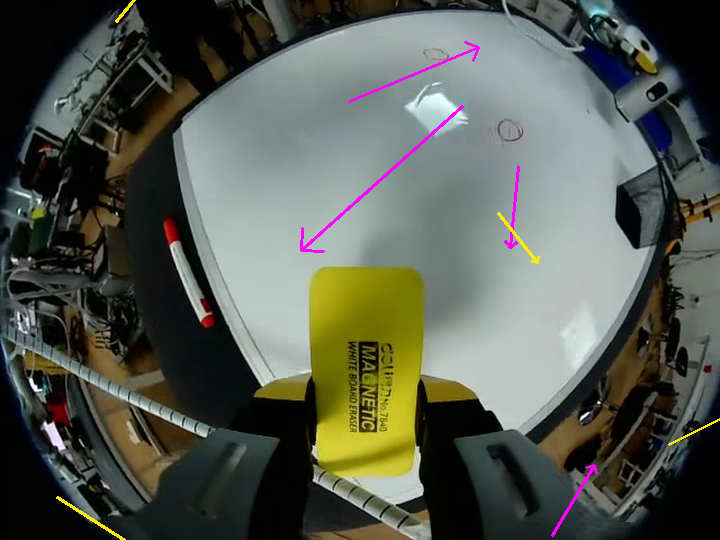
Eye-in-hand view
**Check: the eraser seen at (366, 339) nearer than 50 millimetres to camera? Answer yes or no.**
no

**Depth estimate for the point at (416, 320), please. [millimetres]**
~91 millimetres

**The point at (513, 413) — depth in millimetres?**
~167 millimetres

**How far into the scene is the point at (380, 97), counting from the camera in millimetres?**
~201 millimetres

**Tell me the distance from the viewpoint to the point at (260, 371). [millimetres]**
~186 millimetres

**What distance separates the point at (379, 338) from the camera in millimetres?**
~89 millimetres

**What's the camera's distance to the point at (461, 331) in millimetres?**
~177 millimetres

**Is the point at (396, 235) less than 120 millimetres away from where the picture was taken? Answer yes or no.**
no

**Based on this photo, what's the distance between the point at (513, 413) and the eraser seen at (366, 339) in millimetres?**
~195 millimetres

